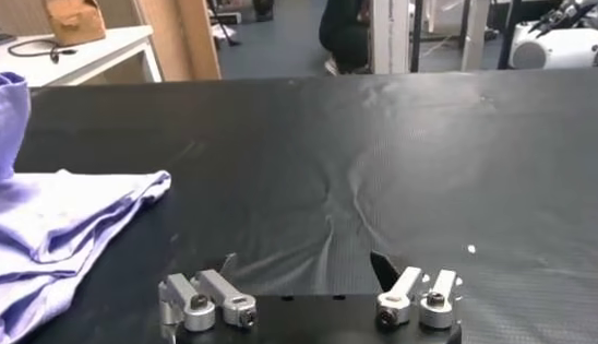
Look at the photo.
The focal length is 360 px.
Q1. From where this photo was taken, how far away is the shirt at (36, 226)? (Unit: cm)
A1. 29.5 cm from the camera.

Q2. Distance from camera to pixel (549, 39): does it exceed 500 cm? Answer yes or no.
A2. no

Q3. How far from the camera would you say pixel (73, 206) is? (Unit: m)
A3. Roughly 0.327 m from the viewpoint.

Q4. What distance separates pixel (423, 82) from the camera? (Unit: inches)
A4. Depth: 21.4 in.

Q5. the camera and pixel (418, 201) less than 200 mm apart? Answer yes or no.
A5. no

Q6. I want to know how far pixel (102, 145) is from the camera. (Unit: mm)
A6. 493 mm.

